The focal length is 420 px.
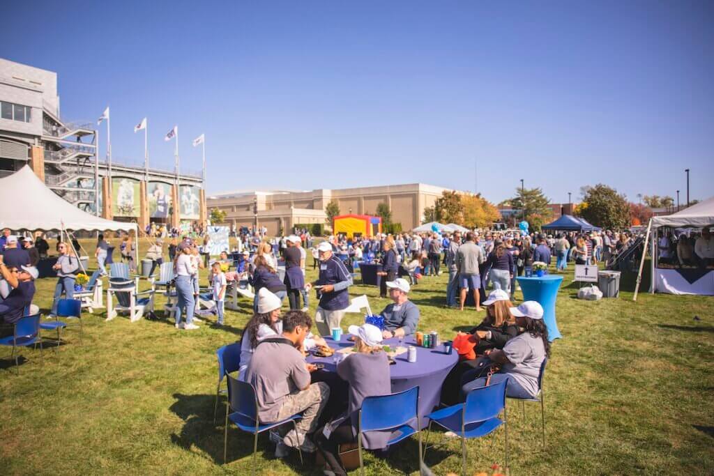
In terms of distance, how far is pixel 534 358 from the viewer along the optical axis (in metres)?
4.32

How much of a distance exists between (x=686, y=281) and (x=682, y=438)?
35.9 ft

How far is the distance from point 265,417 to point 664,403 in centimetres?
498

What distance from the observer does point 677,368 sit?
21.5ft

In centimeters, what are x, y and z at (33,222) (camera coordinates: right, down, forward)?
(-977, -46, 1267)

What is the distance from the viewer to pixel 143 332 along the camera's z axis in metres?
8.83

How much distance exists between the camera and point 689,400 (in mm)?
5375

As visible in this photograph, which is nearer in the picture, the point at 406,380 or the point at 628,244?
the point at 406,380

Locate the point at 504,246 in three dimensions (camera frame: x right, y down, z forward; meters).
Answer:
(3.49, 0.20, 9.93)

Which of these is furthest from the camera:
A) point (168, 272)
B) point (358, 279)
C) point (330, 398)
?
point (358, 279)

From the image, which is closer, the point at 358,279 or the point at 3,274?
the point at 3,274

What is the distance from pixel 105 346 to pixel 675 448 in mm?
8673

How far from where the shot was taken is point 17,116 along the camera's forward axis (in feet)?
125

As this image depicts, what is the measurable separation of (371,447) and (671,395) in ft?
14.7

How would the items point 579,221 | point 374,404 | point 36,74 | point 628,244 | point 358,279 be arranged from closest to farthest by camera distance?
point 374,404 → point 358,279 → point 628,244 → point 579,221 → point 36,74

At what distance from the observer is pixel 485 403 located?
145 inches

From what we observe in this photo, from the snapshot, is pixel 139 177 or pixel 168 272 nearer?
pixel 168 272

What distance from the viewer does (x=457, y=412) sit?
3.75 meters

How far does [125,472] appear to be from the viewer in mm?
3920

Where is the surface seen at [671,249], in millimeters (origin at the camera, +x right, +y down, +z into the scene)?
(14344, 540, 19094)

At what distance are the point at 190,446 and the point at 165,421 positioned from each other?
733mm

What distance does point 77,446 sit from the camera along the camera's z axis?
172 inches

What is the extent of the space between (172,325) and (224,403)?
465cm
